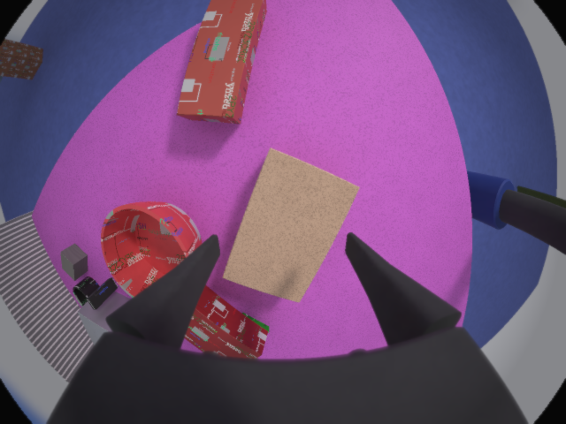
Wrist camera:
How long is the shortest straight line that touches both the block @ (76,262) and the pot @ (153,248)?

126 mm

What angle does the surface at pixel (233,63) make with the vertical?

90 deg

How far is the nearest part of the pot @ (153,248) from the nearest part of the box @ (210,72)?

85 mm

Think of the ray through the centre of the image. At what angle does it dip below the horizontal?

74 deg

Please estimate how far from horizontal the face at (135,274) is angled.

79 deg

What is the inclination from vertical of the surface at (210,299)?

0 deg

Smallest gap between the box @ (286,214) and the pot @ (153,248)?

25 mm

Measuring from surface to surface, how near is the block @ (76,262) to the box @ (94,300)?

55 mm

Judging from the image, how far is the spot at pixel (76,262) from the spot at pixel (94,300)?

73 mm

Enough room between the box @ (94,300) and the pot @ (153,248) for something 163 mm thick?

no

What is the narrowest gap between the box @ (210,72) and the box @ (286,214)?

40 mm

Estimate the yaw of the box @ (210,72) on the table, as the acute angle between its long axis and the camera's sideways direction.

80 deg

